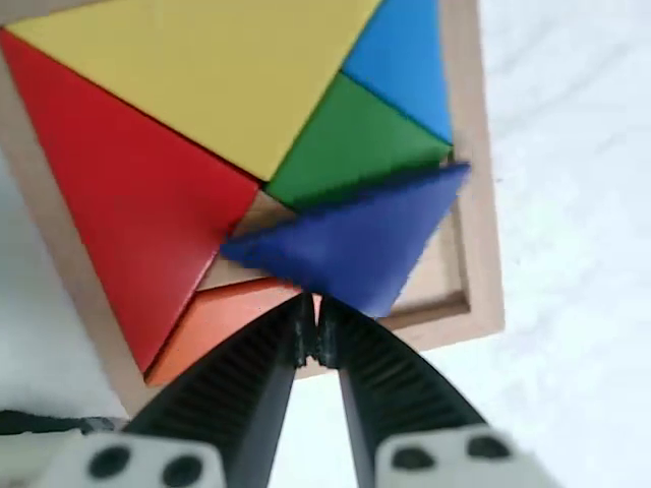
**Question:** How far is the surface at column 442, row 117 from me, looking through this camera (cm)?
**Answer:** The camera is 11.7 centimetres from the surface at column 442, row 117.

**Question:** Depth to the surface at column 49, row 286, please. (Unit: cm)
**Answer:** Somewhere near 13.3 centimetres.

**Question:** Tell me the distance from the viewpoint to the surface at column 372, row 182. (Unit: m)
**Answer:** It's 0.121 metres away.

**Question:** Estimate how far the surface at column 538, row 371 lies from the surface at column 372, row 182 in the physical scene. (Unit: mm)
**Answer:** Approximately 94 millimetres.

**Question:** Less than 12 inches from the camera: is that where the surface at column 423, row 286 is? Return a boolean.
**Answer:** True

